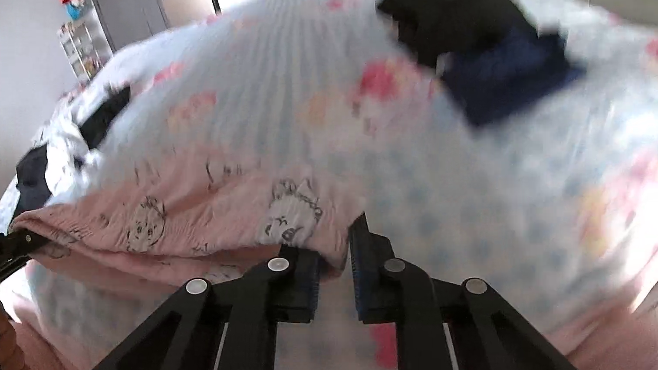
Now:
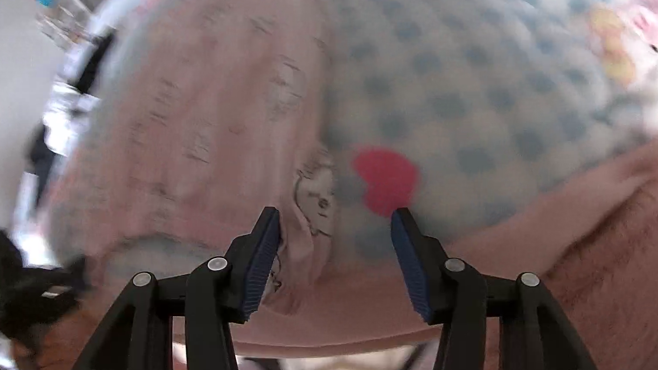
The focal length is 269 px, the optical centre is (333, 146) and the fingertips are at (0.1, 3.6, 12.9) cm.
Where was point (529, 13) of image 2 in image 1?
[528, 196]
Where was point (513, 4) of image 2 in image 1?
[516, 187]
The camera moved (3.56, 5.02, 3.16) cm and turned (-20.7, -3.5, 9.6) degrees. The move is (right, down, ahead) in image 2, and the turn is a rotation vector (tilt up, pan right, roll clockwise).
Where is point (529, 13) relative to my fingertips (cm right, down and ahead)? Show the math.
Match in image 1: (528, 196)
Lens distortion: too large to triangulate
Estimated depth ≈ 14.7 cm
Right of the camera ≈ 15.1 cm
Down from the camera ≈ -10.3 cm
From the fingertips = (right, down, depth) - fingertips = (15.1, -10.3, 14.7) - (0.1, 3.6, 12.9) = (15.0, -13.9, 1.8) cm
Between the fingers? no
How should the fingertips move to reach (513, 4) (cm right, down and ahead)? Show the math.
Match in image 1: (516, 187)
Lens distortion: too large to triangulate
Estimated depth ≈ 15.6 cm
Right of the camera ≈ 14.3 cm
Down from the camera ≈ -11.3 cm
From the fingertips = (right, down, depth) - fingertips = (14.3, -11.3, 15.6) - (0.1, 3.6, 12.9) = (14.2, -14.9, 2.7) cm
Between the fingers? no
